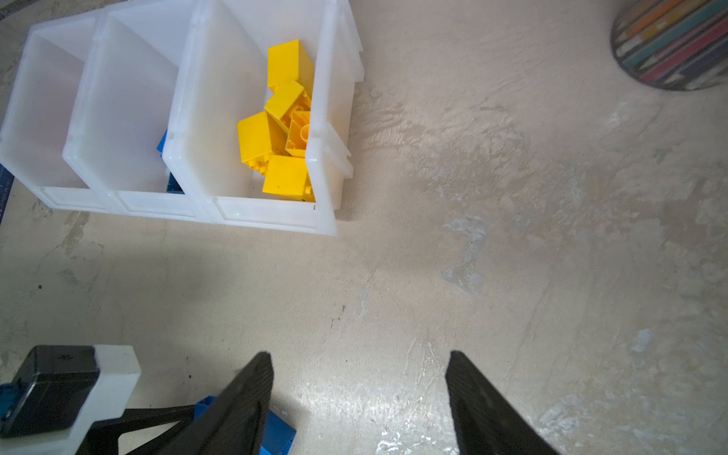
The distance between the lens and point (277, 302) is twenty-four centimetres.
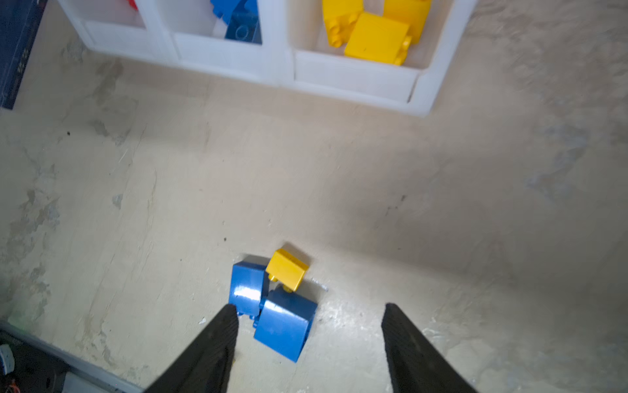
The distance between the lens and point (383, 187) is nineteen centimetres.
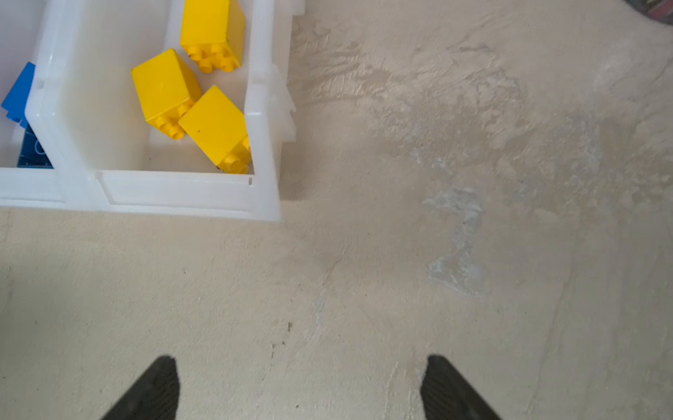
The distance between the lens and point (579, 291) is twenty-one centimetres.
